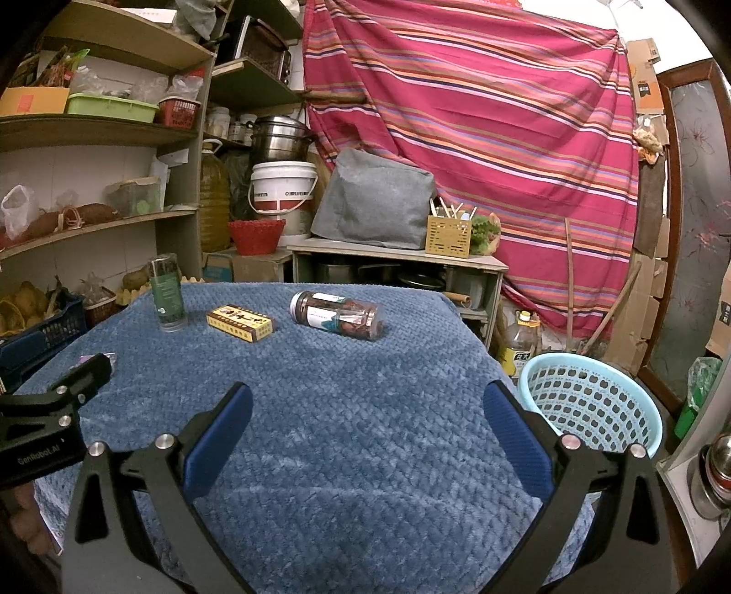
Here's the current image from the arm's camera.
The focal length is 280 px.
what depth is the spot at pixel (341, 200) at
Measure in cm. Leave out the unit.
108.4
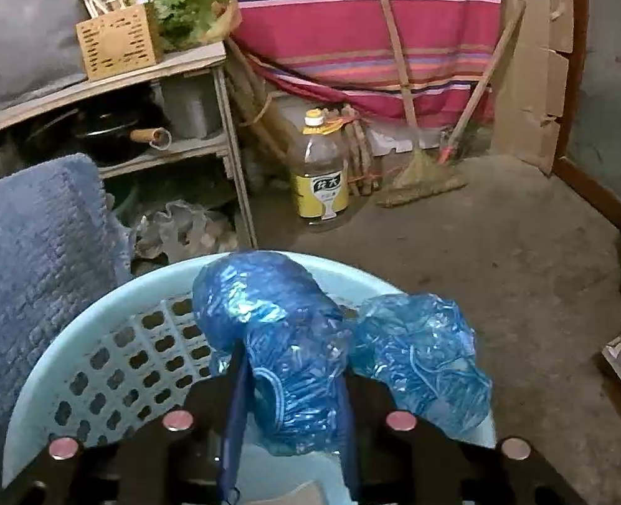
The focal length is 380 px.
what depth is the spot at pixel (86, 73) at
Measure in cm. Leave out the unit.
64.6
